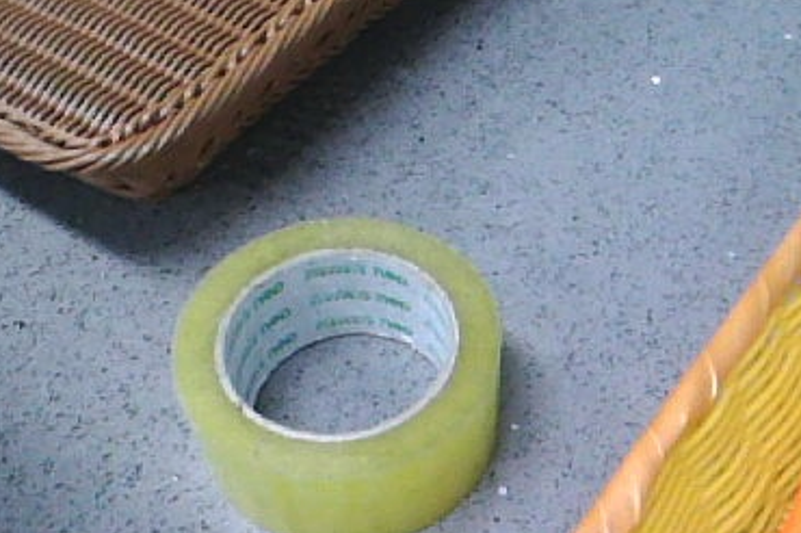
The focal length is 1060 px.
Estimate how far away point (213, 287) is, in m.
0.372
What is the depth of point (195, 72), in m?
0.488
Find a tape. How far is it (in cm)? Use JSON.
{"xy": [345, 276], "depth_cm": 39.1}
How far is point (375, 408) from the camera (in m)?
0.401
